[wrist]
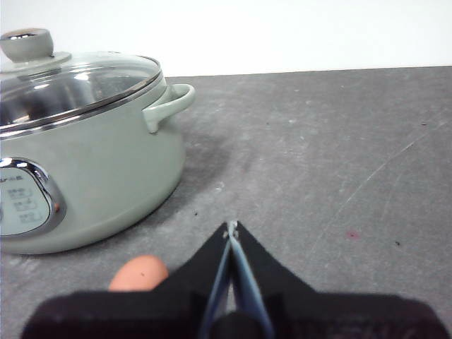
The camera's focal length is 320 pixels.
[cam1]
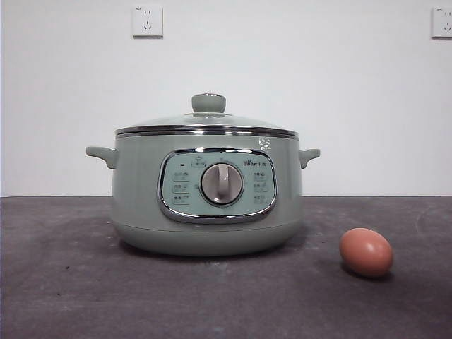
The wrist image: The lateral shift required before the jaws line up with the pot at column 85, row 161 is 0.121 metres left.
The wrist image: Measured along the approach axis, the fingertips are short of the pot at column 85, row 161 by 0.135 metres.
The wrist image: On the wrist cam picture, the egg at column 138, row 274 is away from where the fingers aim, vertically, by 0.087 metres down.
